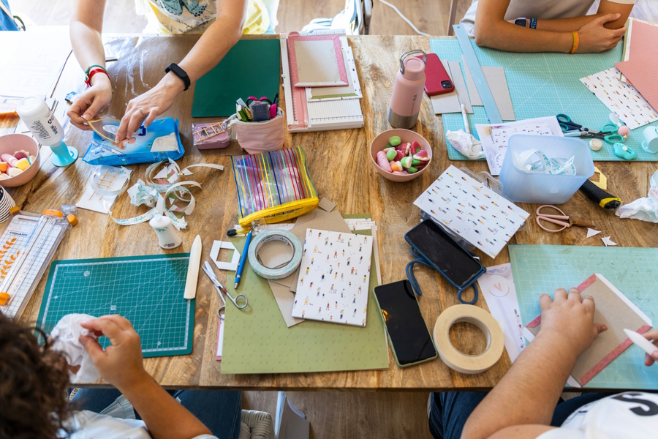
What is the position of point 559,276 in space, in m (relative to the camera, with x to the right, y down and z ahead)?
(0.60, 0.15, 1.04)

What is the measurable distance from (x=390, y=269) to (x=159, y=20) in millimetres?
1491

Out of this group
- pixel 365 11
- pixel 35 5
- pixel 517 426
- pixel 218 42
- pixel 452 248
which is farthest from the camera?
pixel 35 5

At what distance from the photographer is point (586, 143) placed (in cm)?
125

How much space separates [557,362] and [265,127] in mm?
942

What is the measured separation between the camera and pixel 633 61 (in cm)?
144

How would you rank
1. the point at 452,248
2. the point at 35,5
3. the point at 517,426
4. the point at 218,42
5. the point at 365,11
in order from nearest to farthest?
1. the point at 517,426
2. the point at 452,248
3. the point at 218,42
4. the point at 365,11
5. the point at 35,5

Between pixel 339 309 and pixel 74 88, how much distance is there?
4.00 ft

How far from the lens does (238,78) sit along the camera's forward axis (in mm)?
1407

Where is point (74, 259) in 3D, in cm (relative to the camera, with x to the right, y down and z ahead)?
(-69, 11, 108)

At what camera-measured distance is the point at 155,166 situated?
48.2 inches

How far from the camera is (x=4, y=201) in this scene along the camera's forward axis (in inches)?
44.1

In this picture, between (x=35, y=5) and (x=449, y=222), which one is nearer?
(x=449, y=222)

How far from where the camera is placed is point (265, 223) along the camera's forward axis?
112 cm

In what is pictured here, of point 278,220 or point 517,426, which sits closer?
point 517,426

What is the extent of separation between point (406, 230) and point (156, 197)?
0.72 m

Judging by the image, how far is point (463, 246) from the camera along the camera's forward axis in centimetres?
107

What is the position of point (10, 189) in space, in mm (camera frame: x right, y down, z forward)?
(-957, -91, 1193)

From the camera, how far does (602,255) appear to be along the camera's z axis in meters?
1.07

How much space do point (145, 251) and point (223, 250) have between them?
216 millimetres

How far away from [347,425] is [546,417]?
3.19 ft

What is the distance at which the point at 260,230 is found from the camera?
3.61ft

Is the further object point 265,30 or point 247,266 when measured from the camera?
point 265,30
